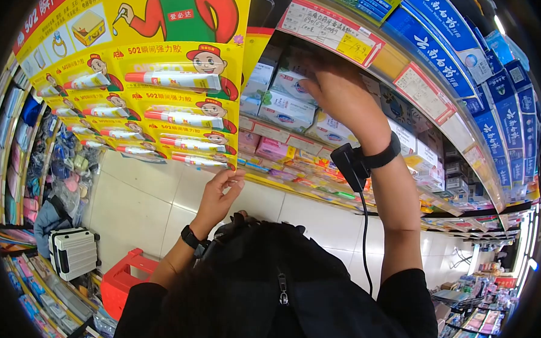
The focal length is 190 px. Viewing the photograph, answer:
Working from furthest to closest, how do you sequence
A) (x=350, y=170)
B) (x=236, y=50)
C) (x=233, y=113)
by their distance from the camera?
1. (x=350, y=170)
2. (x=233, y=113)
3. (x=236, y=50)

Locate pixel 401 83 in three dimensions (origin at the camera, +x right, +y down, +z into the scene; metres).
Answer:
(0.139, -0.091, 0.146)

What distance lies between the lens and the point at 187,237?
31.8 cm

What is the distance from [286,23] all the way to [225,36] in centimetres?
7.7

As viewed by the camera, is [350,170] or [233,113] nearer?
[233,113]

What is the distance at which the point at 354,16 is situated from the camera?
10.9cm

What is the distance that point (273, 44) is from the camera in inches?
10.37

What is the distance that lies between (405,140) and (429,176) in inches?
7.04

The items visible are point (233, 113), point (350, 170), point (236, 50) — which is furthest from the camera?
point (350, 170)

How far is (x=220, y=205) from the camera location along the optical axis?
33.5 centimetres

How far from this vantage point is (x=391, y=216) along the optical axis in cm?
24.6

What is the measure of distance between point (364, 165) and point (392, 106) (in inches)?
7.06

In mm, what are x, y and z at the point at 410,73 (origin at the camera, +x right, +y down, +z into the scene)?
(145, -98, 132)

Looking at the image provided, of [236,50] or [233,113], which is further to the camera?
[233,113]

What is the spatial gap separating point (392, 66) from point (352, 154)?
5.48 inches

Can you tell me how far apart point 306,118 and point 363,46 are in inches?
7.75

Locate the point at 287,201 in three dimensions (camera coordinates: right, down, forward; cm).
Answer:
(12.4, 23.7, 132.6)

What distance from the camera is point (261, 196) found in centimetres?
123.6

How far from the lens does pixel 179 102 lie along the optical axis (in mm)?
150

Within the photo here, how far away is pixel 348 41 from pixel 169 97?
0.573 ft

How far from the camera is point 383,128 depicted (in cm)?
20.0

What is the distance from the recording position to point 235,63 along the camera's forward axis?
0.364ft
